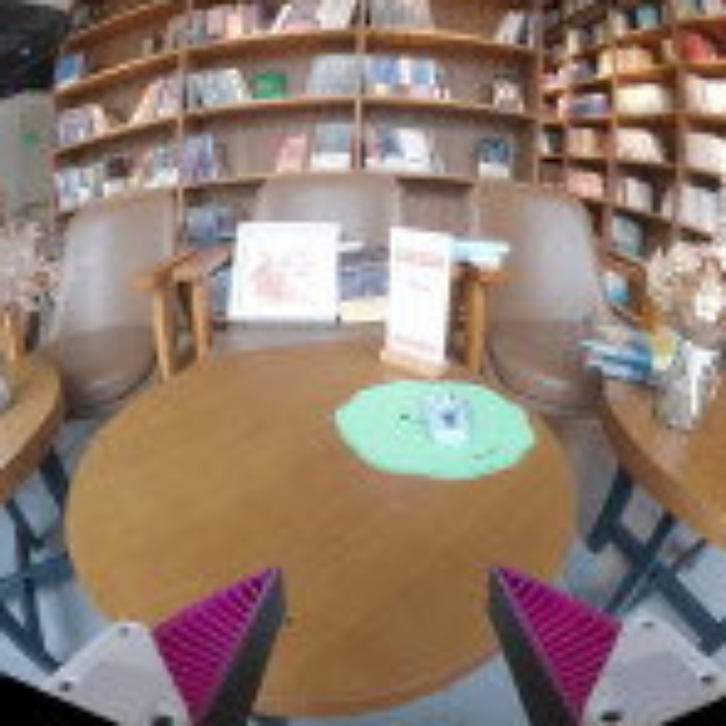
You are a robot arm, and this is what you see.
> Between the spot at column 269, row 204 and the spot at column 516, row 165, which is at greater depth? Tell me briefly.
the spot at column 516, row 165
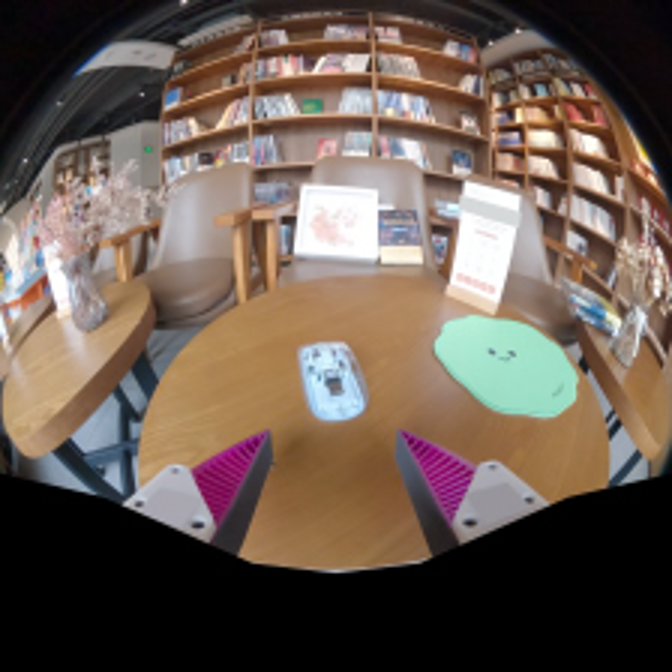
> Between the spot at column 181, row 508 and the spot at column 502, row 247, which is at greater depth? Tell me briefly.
the spot at column 502, row 247
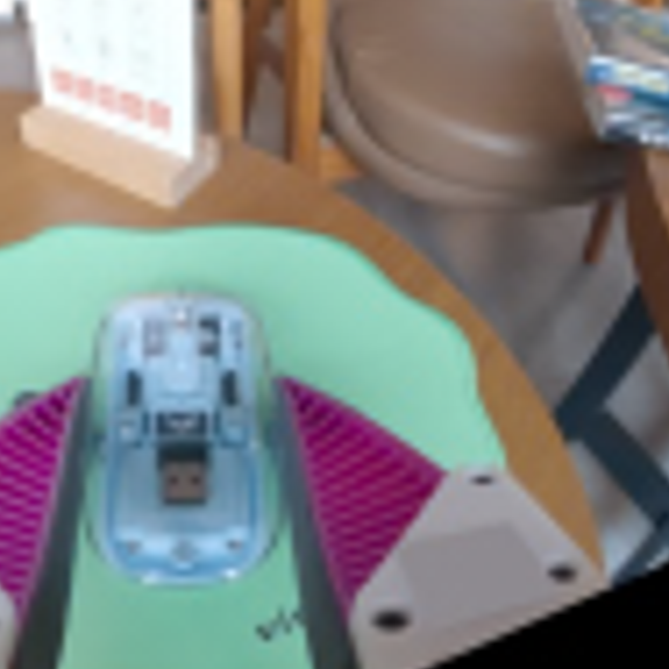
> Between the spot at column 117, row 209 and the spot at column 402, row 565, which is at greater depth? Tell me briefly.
the spot at column 117, row 209
